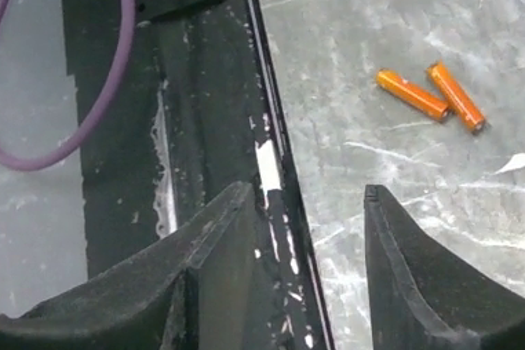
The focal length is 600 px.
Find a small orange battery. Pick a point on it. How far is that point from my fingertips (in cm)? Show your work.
Where the fingertips would meet: pixel (305, 195), depth ~ 14.9 cm
Small orange battery: pixel (433, 108), depth ~ 31.6 cm
Ahead = object depth - fingertip depth = 31.6 - 14.9 = 16.7 cm
Right of the fingertips ~ 6.1 cm
Down from the fingertips ~ -2.5 cm
Total distance = sqrt(ahead**2 + right**2 + down**2) = sqrt(16.7**2 + 6.1**2 + (-2.5)**2) = 18.0 cm
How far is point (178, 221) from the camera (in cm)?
32.9
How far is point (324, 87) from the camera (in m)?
0.344
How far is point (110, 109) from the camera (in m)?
0.366
